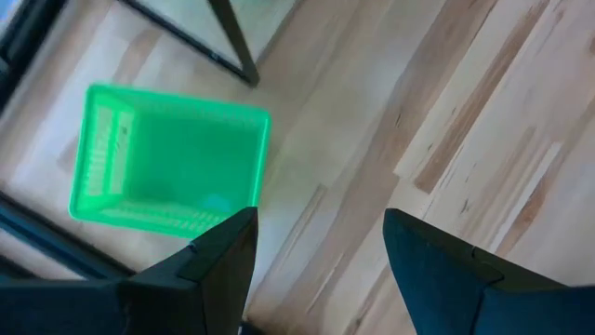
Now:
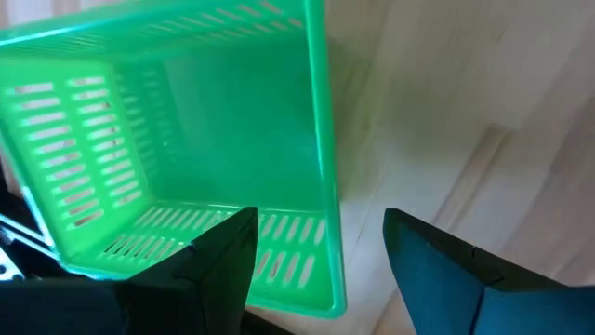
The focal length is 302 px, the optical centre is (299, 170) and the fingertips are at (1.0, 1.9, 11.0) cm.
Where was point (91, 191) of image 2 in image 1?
[102, 178]
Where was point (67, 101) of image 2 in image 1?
[114, 123]
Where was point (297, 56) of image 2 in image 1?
[250, 141]
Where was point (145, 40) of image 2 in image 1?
[168, 107]
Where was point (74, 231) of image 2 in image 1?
[87, 196]
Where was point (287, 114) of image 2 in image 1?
[235, 165]
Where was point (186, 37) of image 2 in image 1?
[191, 113]
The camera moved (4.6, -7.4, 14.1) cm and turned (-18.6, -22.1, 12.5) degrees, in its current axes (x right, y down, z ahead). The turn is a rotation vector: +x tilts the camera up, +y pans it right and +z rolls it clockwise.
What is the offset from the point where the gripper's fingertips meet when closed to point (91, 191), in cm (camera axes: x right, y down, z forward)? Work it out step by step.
Same point in image 1: (102, 178)
Lens distortion: small
With the camera's turn undone = (102, 178) rotated by (18.6, 22.1, -12.5) degrees = (233, 109)
Shift in x = 233 - 91 = 142 px
Pixels from centre = 233 - 299 = -66 px
Depth = (focal length * move right - pixels from centre * move ahead) / shift = (302 * 4.6 - (-66) * 14.1) / 142 = (1389.2 - (-930.6)) / 142 = 2319.8 / 142 = 16.3 cm
Right of the camera: about -11.4 cm
Down from the camera: about 1.2 cm
From the fingertips = (right, down, depth) - fingertips = (-11.4, 1.2, 16.3) - (1.0, 1.9, 11.0) = (-12.4, -0.7, 5.3) cm
Is that point where the fingertips would close? no
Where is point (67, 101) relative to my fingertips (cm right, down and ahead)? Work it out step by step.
Same point in image 1: (114, 123)
Lens distortion: small
With the camera's turn undone = (114, 123) rotated by (18.6, 22.1, -12.5) degrees = (225, 57)
Shift in x = 225 - 67 = 158 px
Pixels from centre = 225 - 299 = -74 px
Depth = (focal length * move right - pixels from centre * move ahead) / shift = (302 * 4.6 - (-74) * 14.1) / 158 = (1389.2 - (-1043.4)) / 158 = 2432.6 / 158 = 15.4 cm
Right of the camera: about -12.0 cm
Down from the camera: about -3.5 cm
From the fingertips = (right, down, depth) - fingertips = (-12.0, -3.5, 15.4) - (1.0, 1.9, 11.0) = (-13.0, -5.4, 4.4) cm
Is that point where the fingertips would close? no
